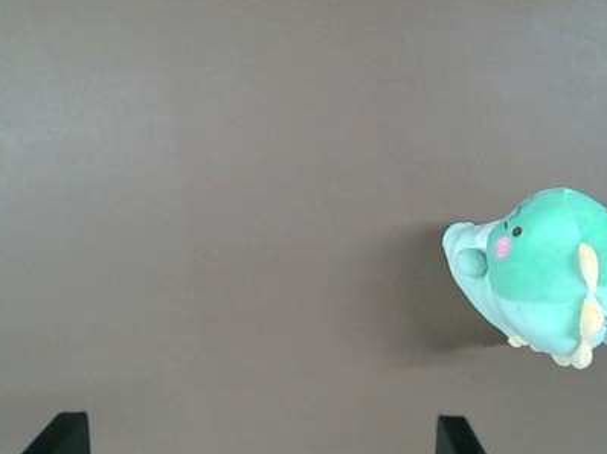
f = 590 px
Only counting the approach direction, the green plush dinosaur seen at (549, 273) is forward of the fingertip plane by 25.3 centimetres.
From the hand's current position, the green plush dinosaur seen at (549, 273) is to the right.
